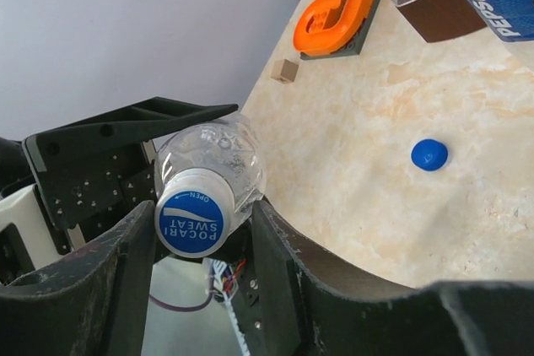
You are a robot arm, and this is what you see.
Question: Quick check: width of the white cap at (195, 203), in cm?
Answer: Looks like 2.8 centimeters.

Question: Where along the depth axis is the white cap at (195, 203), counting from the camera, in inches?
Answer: 5.3 inches, roughly.

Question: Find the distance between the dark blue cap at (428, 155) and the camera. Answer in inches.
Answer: I'd say 13.5 inches.

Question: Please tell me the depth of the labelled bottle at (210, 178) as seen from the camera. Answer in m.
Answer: The depth is 0.143 meters.

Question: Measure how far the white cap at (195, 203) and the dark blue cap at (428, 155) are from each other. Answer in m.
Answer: Around 0.298 meters.

